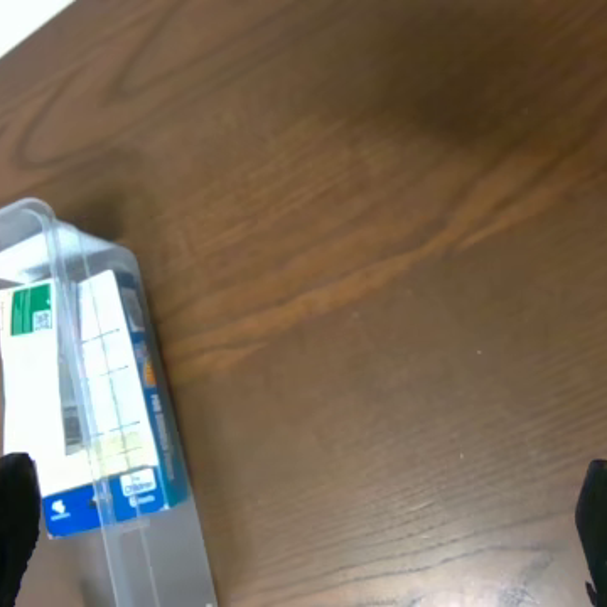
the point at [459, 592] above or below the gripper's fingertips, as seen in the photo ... below
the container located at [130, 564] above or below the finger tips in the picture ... below
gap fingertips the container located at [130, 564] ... 292 mm
